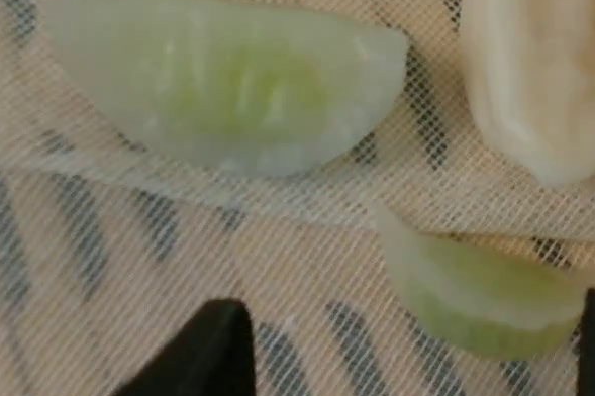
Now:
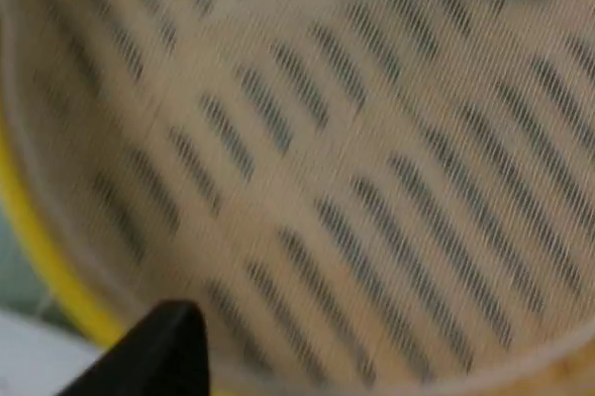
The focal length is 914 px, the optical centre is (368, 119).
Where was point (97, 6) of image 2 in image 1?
out of view
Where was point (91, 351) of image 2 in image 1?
out of view
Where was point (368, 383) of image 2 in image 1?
out of view
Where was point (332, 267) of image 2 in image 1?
out of view
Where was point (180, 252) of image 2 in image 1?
out of view
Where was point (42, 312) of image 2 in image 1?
out of view
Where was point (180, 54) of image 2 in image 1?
out of view
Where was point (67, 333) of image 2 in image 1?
out of view
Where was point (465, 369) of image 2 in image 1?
out of view
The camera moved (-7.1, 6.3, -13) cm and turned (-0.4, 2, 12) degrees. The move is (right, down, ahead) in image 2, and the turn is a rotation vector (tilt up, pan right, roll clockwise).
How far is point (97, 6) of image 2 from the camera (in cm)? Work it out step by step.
Match in image 1: out of view, so can't triangulate
Depth by eye ≈ 30.1 cm
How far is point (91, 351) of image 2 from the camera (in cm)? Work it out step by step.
Match in image 1: out of view, so can't triangulate
Depth by eye ≈ 29.6 cm
